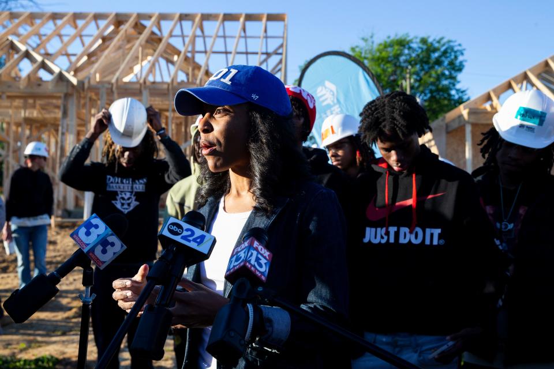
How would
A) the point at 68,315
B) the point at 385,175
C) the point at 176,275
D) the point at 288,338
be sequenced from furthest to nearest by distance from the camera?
the point at 68,315 → the point at 385,175 → the point at 288,338 → the point at 176,275

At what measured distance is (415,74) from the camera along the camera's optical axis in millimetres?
37625

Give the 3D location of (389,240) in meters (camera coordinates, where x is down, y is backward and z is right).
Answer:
(0.27, -2.40, 0.55)

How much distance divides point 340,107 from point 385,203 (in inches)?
135

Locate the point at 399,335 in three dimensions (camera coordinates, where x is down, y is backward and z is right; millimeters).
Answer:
(724, -2365, 584)

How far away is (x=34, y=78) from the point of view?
1345 centimetres

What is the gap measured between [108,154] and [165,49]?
45.0 feet

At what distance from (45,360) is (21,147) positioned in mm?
11612

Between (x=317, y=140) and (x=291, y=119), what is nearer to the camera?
(x=291, y=119)

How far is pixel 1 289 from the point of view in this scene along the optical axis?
8.12 meters

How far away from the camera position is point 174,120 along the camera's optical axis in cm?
1856

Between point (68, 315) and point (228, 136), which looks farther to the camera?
point (68, 315)

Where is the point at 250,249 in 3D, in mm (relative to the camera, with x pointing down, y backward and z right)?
(156, -1191, -65)

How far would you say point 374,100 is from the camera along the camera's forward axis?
280 cm

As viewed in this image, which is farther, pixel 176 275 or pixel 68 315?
pixel 68 315

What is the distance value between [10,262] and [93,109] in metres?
7.33

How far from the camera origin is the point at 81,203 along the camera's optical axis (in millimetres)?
18328

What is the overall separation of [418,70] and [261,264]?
39.3 metres

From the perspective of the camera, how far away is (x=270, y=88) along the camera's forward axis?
1765mm

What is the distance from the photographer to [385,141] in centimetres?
256

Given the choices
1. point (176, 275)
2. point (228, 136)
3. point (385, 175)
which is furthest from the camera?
point (385, 175)

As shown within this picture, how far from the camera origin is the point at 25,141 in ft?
49.8

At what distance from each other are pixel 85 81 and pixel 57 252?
4.84 metres
